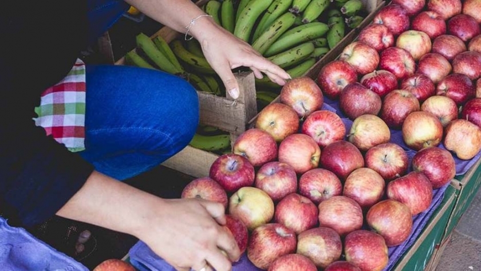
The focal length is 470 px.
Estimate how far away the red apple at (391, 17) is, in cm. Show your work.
Edges: (379, 10), (408, 28)
Real span ≈ 18.2 cm
Span in the image = √((408 − 379)² + (28 − 10)²) = 34 px
Distance from the camera = focal length × real span ÷ span in the image = 470 × 18.2 ÷ 34 = 251.6 cm
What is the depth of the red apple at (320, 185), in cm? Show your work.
Edges: (298, 185), (342, 185)
Real span ≈ 15.4 cm
Span in the image = 342 − 298 = 44 px
Distance from the camera = focal length × real span ÷ span in the image = 470 × 15.4 ÷ 44 = 164.5 cm
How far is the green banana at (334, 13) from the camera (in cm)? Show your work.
Edges: (327, 14), (341, 14)
Real span ≈ 9.3 cm
Span in the image = 341 − 327 = 14 px
Distance from the camera = focal length × real span ÷ span in the image = 470 × 9.3 ÷ 14 = 312.2 cm
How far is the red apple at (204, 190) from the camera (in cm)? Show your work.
Edges: (182, 191), (227, 200)
Real span ≈ 15.6 cm
Span in the image = √((227 − 182)² + (200 − 191)²) = 46 px
Distance from the camera = focal length × real span ÷ span in the image = 470 × 15.6 ÷ 46 = 159.4 cm
